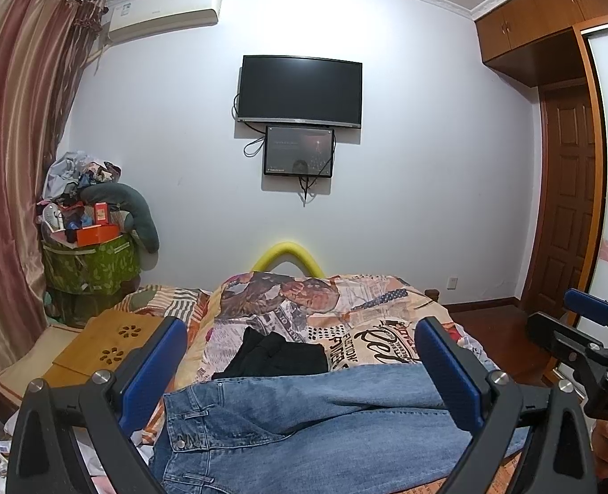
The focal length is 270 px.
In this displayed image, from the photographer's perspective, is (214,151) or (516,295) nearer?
(214,151)

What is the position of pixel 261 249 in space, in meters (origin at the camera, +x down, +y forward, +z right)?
(0.017, 1.717, -0.269)

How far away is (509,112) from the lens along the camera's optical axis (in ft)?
5.206

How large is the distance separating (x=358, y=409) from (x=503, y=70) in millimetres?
2541

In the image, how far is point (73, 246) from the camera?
111.3 centimetres

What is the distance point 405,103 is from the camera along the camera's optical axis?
5.055 feet

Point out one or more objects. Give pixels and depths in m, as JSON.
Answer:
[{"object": "wooden lap desk", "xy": [108, 346], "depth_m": 0.621}, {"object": "jeans", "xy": [300, 440], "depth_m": 0.370}, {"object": "black garment", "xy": [278, 355], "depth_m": 0.708}, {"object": "bed", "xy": [371, 306], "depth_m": 0.879}]

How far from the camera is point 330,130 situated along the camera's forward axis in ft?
4.911

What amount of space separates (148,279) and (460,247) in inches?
90.36

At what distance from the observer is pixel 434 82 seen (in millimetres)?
1508

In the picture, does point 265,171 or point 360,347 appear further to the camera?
point 265,171

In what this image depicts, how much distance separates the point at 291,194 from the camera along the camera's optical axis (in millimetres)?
1646

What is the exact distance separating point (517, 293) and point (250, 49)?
296.0 centimetres

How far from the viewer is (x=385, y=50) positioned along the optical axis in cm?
143.2

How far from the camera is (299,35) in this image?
1378 millimetres

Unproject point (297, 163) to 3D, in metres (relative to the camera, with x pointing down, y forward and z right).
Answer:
(-0.479, 1.529, -0.035)

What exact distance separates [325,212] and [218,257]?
74.0 cm

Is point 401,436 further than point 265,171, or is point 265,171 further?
point 265,171
